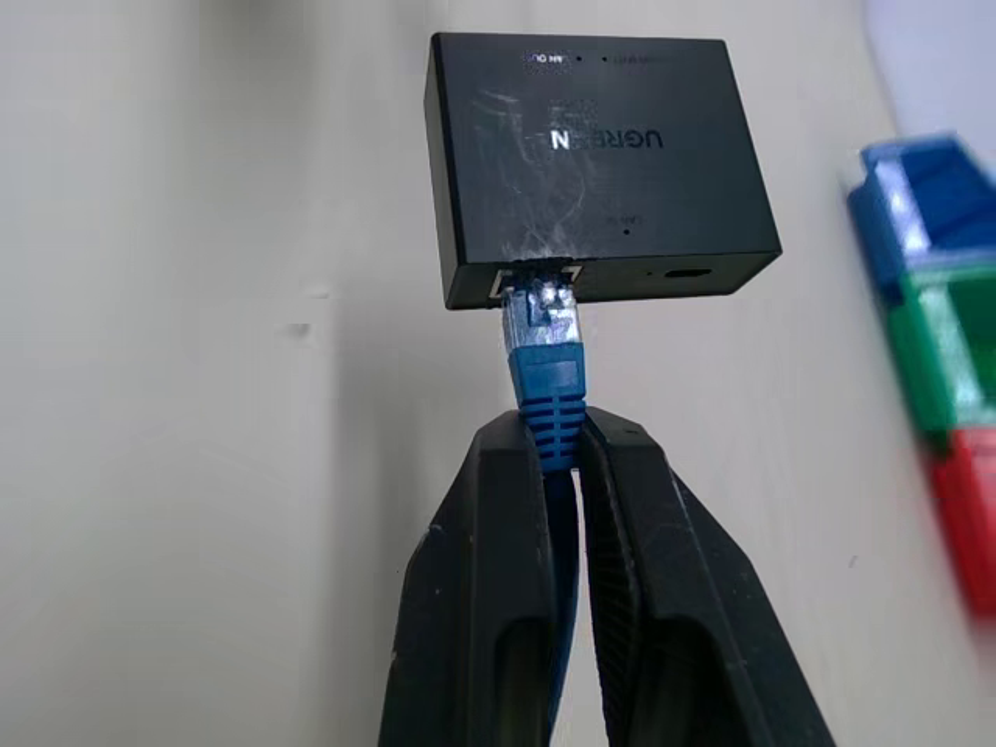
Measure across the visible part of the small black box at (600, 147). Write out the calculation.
True span ≈ 4.7 cm
Opposite edges: (595, 37), (609, 298)
Span in the image = √((609 − 595)² + (298 − 37)²) = 261 px
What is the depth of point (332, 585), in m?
0.173
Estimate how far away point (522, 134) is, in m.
0.100
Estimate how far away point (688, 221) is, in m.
0.101
